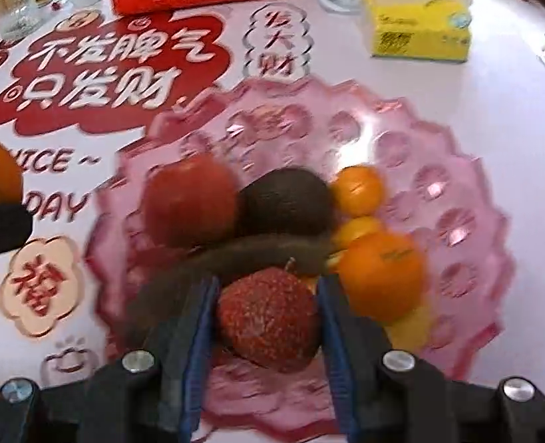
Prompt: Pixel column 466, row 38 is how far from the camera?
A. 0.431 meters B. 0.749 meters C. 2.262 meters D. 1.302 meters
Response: A.

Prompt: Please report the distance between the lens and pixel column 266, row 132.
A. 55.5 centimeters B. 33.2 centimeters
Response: B.

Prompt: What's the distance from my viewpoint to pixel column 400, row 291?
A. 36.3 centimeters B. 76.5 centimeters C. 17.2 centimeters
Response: C.

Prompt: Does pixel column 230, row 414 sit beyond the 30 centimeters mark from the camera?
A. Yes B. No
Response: B.

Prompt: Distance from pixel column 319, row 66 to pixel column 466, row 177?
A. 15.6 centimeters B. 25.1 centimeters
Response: B.

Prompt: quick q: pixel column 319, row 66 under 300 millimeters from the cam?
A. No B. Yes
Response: A.

